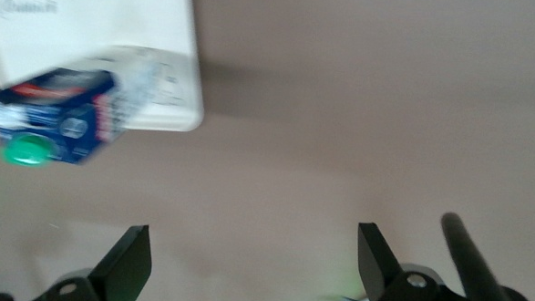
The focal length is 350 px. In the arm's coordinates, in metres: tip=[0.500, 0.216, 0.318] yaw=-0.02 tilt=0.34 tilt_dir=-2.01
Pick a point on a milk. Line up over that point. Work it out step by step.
Milk: pixel (61, 116)
Going straight down, the gripper lands at: (301, 44)
Gap right in the image ≈ -0.187 m
Gap up in the image ≈ -0.010 m
Image right, in the arm's axes = (cos(yaw), sin(yaw)) = (cos(-0.02), sin(-0.02)) = (1.000, -0.020)
Image up, in the arm's axes = (-sin(yaw), cos(yaw)) = (0.020, 1.000)
Move = gap right × image right + gap up × image up = -0.187 × (1.000, -0.020) + (-0.010) × (0.020, 1.000) = (-0.187, -0.006) m
New position = tip + move = (0.500, 0.216) + (-0.187, -0.006) = (0.313, 0.210) m
Length of the move = √((-0.187)² + (-0.006)²) = 0.187 m
Lined up to begin with (within 0.02 m)? 0.187 ≥ 0.02, so no
